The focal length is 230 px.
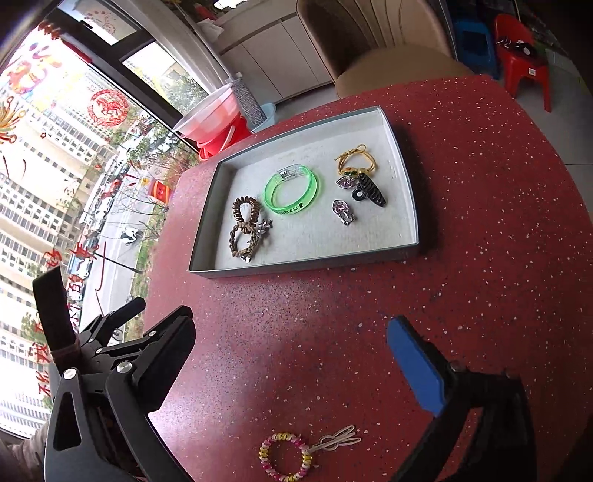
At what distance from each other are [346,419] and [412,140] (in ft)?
1.10

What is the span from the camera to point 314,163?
304mm

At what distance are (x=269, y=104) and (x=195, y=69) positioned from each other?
59.5 cm

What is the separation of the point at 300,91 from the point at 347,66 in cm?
88.6

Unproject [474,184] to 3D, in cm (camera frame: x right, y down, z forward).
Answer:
(20.7, -7.7, 18.5)

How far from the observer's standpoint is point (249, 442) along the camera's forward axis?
0.20 m

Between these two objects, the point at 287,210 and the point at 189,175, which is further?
the point at 189,175

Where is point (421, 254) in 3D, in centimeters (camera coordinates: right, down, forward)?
(12.8, 0.1, 19.7)

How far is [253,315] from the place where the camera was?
0.872 ft

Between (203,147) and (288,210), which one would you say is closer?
(288,210)

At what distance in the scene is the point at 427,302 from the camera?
0.587ft

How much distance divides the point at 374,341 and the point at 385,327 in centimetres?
1.6

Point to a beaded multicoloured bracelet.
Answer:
(286, 461)

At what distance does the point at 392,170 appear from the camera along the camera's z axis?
9.47 inches

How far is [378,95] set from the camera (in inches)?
11.96

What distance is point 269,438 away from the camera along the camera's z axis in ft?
0.62

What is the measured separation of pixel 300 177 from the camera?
30.4 centimetres

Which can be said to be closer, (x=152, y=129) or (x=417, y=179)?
(x=417, y=179)
